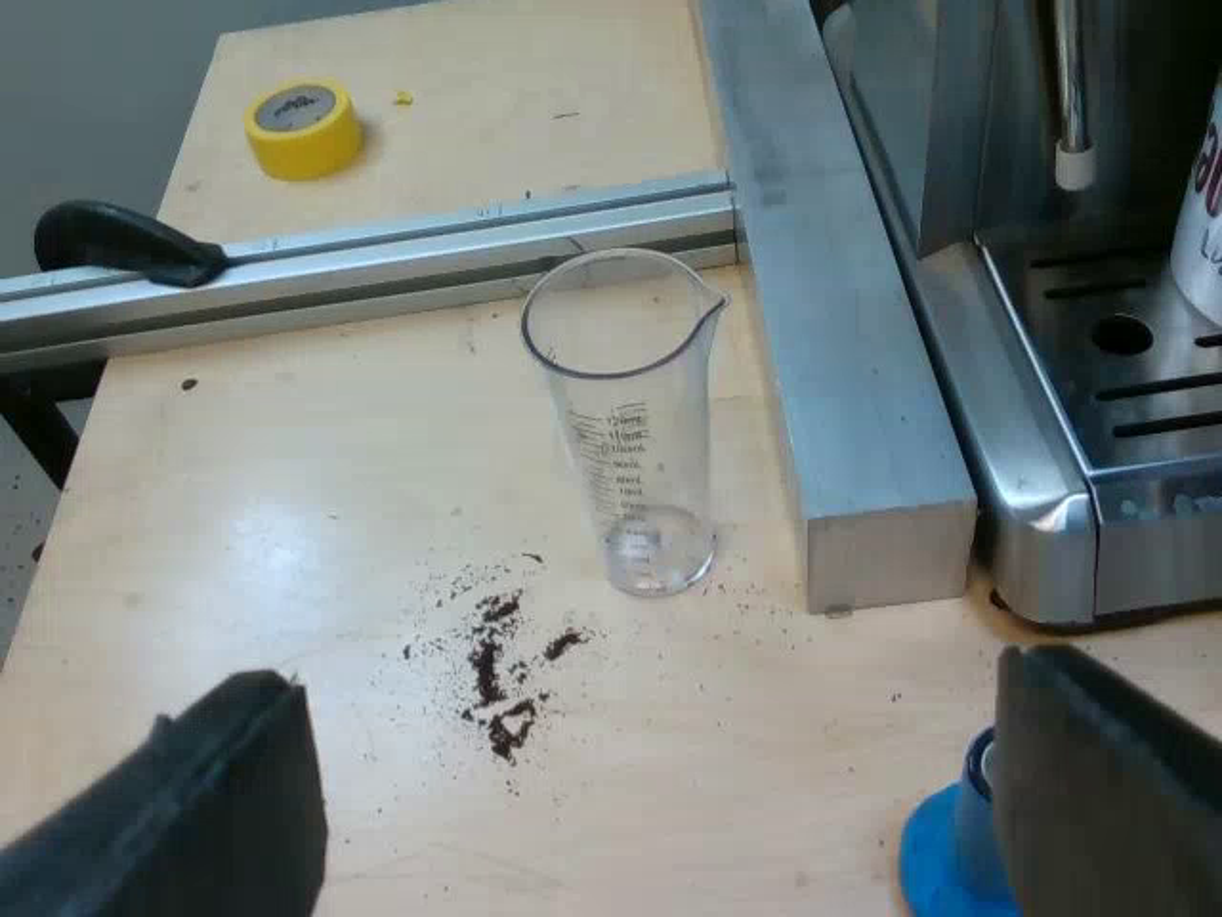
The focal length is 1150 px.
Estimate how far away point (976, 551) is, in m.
0.384
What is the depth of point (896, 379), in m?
0.381
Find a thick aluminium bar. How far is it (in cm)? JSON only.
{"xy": [841, 325], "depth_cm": 40.2}
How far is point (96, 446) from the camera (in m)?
0.488
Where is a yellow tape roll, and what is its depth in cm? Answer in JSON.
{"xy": [304, 128], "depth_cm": 57.8}
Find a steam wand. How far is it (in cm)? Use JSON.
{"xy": [1077, 107], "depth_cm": 36.7}
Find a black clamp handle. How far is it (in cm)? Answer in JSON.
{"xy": [115, 239], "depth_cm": 50.3}
